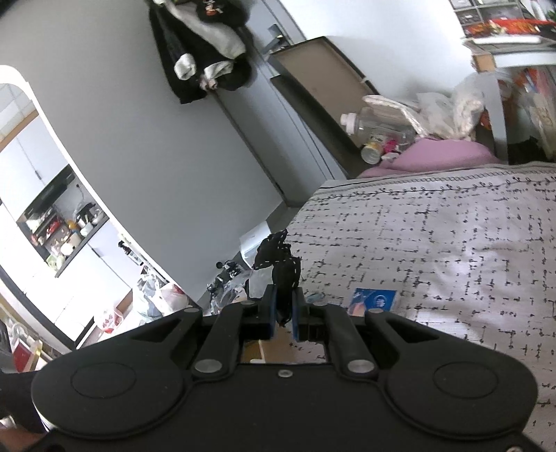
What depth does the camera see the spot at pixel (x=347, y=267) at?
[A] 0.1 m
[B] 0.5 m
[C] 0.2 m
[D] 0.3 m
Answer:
[B] 0.5 m
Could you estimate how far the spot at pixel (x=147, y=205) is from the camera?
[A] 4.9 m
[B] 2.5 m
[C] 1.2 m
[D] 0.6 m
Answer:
[C] 1.2 m
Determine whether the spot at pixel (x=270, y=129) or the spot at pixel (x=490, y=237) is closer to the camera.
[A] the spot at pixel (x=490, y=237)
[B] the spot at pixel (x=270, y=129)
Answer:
[A] the spot at pixel (x=490, y=237)
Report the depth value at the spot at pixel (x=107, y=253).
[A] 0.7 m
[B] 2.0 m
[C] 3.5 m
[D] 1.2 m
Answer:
[B] 2.0 m
